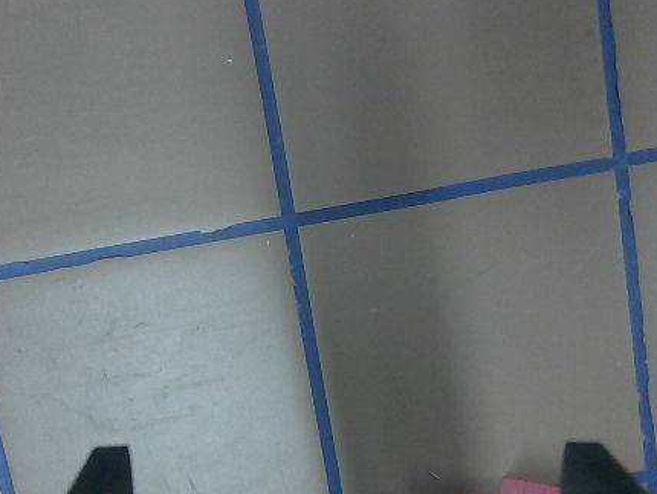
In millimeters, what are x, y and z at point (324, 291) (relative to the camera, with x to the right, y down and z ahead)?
(-3, 32, 512)

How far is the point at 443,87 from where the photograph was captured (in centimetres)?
50.6

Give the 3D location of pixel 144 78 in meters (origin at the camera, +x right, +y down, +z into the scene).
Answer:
(-0.126, -0.115, 0.489)

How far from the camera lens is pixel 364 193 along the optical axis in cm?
50.8

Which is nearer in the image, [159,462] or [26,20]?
[26,20]

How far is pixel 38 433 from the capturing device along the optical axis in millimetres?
504

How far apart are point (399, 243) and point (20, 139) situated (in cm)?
27.3

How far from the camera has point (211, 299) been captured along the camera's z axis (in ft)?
1.660

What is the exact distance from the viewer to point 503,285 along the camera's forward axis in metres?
0.522

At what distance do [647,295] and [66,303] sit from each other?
0.419 metres

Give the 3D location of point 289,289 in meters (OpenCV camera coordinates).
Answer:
(-0.028, 0.031, 0.510)

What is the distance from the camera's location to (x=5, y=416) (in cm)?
50.1

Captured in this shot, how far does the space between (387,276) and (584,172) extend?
15.8 cm

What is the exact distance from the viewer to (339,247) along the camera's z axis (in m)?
0.510

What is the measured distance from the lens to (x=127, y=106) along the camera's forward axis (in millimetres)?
489

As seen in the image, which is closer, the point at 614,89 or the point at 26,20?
the point at 26,20

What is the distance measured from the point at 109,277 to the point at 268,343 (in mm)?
122

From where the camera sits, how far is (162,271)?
0.501m

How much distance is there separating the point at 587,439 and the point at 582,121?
0.767ft

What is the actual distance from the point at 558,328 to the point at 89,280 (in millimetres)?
340
